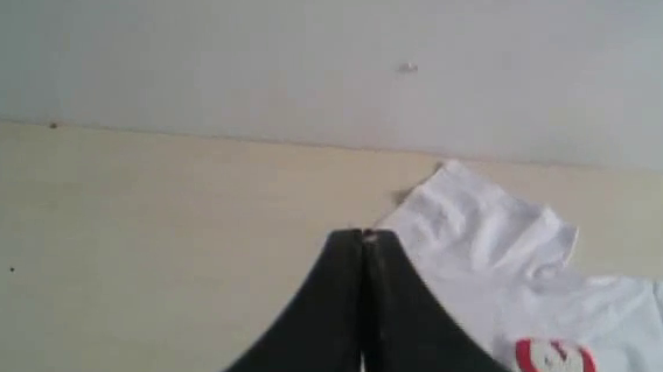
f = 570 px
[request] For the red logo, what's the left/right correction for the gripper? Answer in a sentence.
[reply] It's 16.3 cm right.
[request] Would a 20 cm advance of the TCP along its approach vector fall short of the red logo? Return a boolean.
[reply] true
